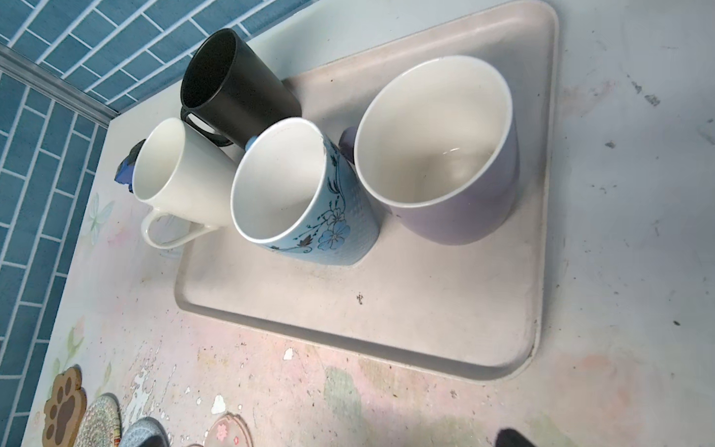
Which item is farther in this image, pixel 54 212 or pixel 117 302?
pixel 54 212

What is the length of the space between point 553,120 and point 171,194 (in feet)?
1.00

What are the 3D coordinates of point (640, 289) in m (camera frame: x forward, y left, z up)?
(0.200, -0.158, -0.036)

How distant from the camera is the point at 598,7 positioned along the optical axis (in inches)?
10.62

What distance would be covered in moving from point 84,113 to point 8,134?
143 mm

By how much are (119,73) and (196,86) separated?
1.406 feet

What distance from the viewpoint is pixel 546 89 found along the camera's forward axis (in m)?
0.26

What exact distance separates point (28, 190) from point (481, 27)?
0.80 m

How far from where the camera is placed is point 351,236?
24.0cm

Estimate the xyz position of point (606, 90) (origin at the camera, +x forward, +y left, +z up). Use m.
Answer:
(0.247, -0.163, 0.081)

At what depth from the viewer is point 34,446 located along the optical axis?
464 millimetres

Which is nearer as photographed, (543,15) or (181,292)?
(543,15)

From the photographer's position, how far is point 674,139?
0.22 m

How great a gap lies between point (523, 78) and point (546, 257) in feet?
0.43

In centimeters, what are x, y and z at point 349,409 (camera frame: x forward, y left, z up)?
(25.0, 0.7, -13.8)

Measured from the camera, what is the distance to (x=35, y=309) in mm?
574

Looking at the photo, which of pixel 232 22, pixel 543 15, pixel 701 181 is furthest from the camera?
pixel 232 22

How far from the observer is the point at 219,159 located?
32.7 cm

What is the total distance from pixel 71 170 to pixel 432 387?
2.676ft

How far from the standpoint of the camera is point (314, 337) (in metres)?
0.28

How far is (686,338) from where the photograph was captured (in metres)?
0.18

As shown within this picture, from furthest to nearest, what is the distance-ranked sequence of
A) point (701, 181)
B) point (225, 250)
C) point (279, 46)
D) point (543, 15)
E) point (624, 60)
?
point (279, 46), point (225, 250), point (543, 15), point (624, 60), point (701, 181)

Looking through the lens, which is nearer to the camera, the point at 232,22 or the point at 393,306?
the point at 393,306
